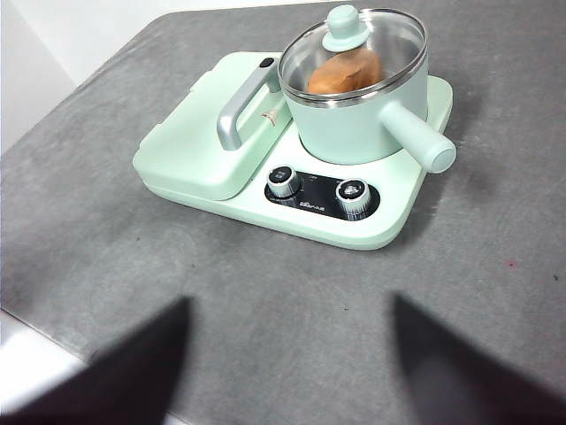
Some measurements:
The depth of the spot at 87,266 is 54.6 cm.
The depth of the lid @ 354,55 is 42.0 cm.
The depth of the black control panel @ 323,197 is 42.4 cm.
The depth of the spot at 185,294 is 46.9 cm.
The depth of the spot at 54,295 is 52.8 cm.
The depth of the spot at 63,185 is 68.6 cm.
